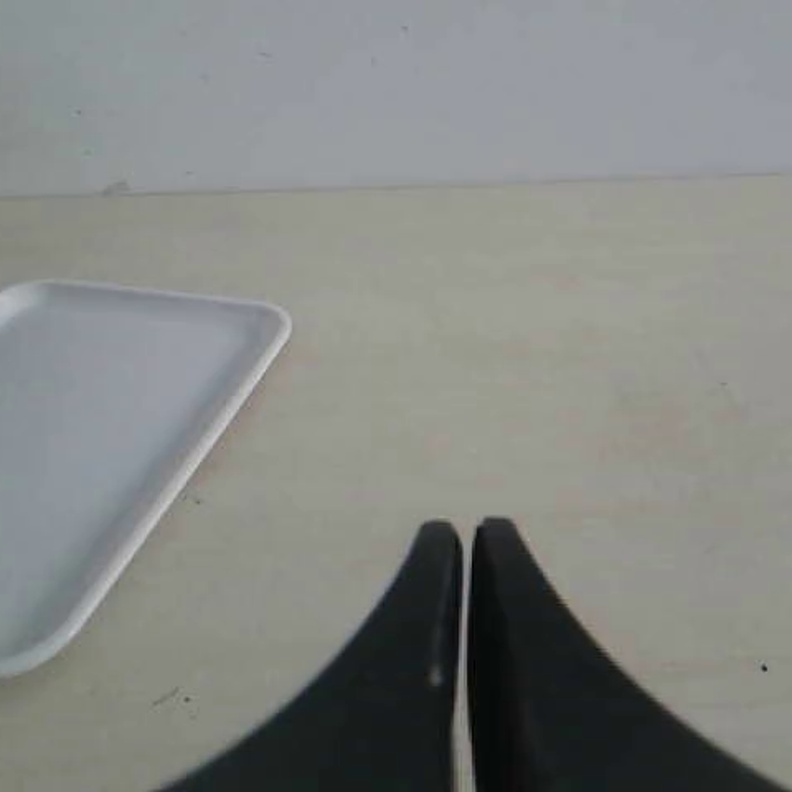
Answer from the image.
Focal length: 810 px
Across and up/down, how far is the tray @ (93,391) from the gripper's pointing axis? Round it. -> 20cm left, 10cm down
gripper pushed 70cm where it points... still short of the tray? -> no
